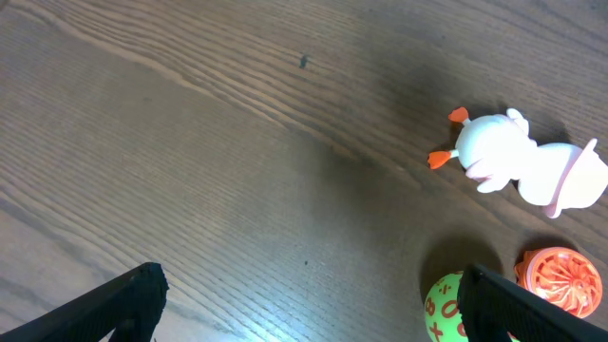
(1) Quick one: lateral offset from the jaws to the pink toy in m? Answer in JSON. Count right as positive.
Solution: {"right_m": 0.190}
